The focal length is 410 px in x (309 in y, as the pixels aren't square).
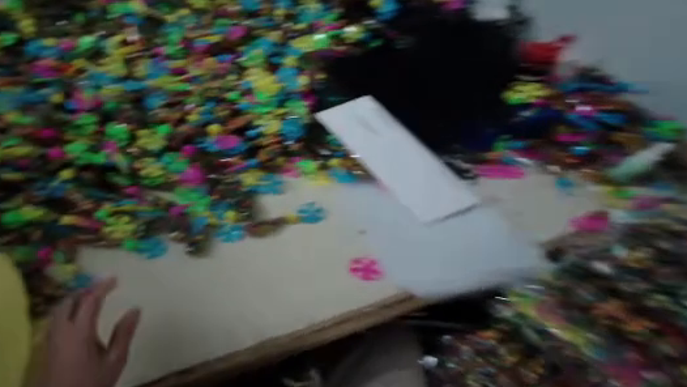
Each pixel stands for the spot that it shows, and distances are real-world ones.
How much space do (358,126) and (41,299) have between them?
0.587 m

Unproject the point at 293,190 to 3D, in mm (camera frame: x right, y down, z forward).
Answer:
(-87, -7, 701)

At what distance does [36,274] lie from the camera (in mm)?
469

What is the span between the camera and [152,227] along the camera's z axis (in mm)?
569

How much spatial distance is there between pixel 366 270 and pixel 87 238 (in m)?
0.417

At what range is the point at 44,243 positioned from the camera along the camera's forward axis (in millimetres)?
499

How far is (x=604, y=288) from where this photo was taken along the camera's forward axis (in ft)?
1.689

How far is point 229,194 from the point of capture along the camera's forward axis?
0.637 metres

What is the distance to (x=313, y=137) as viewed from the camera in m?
0.737

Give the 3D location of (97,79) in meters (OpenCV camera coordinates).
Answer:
(-0.428, -0.266, 0.646)

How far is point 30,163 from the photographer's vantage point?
1.738 ft

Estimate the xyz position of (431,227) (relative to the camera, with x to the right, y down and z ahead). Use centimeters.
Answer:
(12.9, 7.1, 70.7)

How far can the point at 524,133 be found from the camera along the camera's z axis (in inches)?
32.22

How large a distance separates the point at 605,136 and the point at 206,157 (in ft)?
2.253

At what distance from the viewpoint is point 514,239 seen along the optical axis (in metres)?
0.723
